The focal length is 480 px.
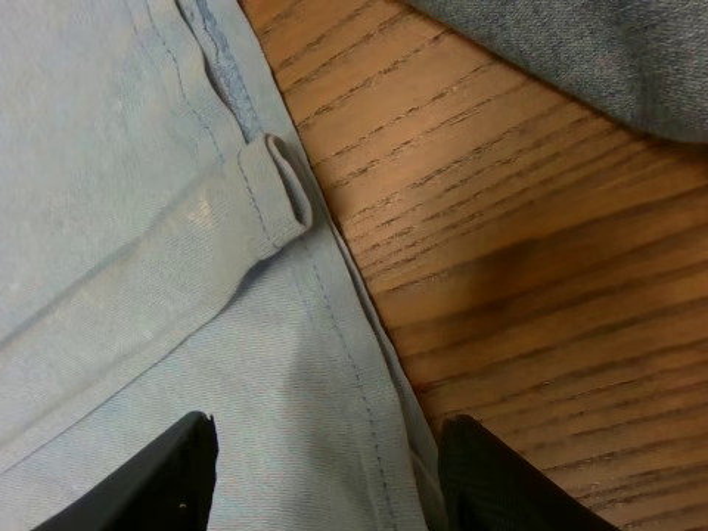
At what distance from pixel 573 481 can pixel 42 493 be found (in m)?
0.180

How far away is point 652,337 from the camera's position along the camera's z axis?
12.1 centimetres

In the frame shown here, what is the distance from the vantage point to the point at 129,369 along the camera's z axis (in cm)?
15.5

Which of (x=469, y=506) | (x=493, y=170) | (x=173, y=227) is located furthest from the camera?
(x=173, y=227)

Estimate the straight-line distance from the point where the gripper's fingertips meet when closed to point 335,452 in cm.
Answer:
5.0

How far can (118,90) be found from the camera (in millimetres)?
144

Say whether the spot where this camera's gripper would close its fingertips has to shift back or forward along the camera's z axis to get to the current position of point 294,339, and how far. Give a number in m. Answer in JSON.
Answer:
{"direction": "forward", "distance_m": 0.045}

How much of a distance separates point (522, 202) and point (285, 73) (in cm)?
7.3

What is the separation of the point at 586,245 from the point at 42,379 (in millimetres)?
180

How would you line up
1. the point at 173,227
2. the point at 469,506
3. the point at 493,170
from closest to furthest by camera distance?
the point at 469,506, the point at 493,170, the point at 173,227

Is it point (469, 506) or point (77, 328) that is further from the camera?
point (77, 328)

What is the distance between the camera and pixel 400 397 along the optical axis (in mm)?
135

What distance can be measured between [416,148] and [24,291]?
14.2 centimetres

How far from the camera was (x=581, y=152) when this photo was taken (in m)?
0.120

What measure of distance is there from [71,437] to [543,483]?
162 millimetres

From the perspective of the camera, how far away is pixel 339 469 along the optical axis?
5.56 inches

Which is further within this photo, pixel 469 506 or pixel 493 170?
pixel 493 170

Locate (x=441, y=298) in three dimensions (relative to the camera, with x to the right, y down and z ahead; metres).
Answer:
(0.024, 0.009, 0.131)

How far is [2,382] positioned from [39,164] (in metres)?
0.082

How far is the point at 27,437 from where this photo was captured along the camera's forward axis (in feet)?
0.551

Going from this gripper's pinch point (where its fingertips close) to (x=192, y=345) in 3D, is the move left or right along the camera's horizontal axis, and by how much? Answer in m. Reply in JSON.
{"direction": "left", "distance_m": 0.045}

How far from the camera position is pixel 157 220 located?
5.76 inches

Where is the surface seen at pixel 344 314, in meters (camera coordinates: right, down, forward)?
(-0.003, 0.014, 0.135)

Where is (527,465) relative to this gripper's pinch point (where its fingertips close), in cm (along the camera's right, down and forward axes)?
(3.1, -0.5, -2.3)

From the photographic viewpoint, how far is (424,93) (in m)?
0.125

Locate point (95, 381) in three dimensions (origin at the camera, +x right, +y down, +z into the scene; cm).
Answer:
(-8.9, 4.0, 15.8)

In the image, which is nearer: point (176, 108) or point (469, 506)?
point (469, 506)
